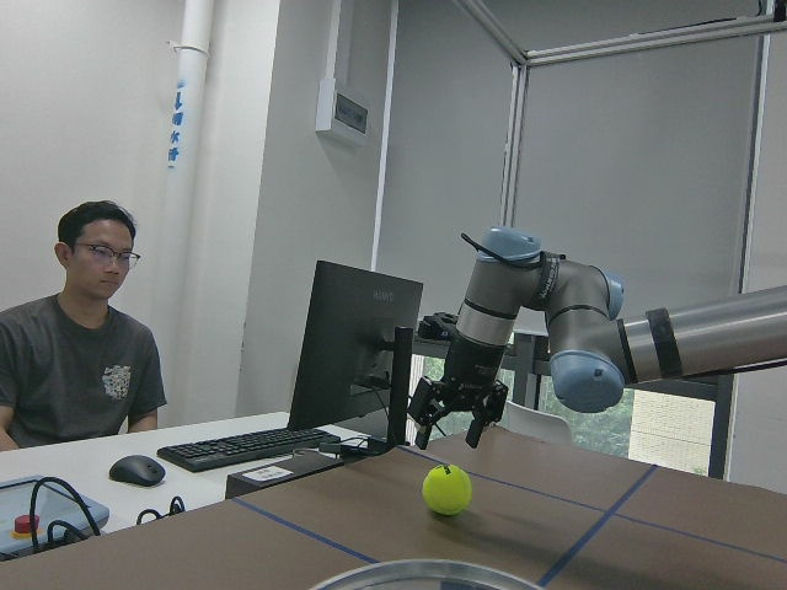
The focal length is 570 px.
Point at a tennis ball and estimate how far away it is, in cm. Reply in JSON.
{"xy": [445, 488], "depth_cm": 77.1}
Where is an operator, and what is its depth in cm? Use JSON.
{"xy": [87, 332], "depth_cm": 154.9}
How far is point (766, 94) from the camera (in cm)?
211.2
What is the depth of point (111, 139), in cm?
243.0
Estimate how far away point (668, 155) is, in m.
2.398
